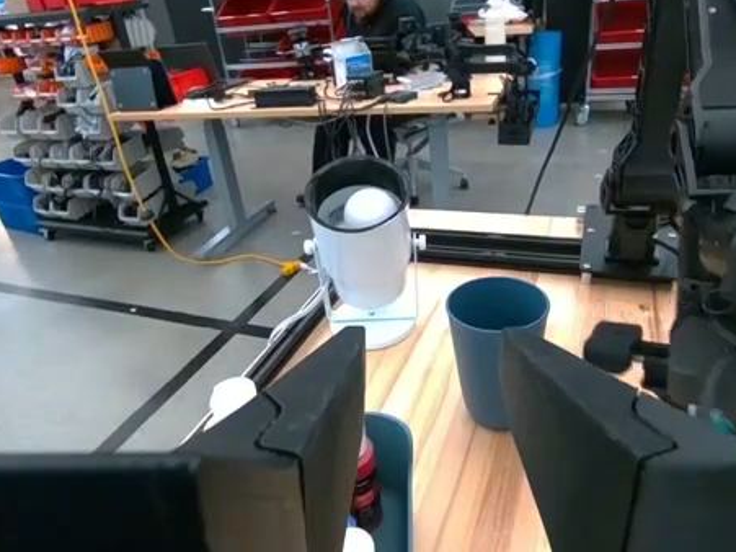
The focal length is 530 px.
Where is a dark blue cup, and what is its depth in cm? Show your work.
Location: (493, 304)
Edge pixels: (498, 278), (498, 428)
Apparent span = 428 - 278 = 150 px
True span ≈ 13.4 cm
Distance from the camera = focal length · true span / apparent span = 530 · 13.4 / 150 = 47.3 cm
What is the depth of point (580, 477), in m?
0.072
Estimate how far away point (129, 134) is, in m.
2.667
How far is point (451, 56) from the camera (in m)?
2.034
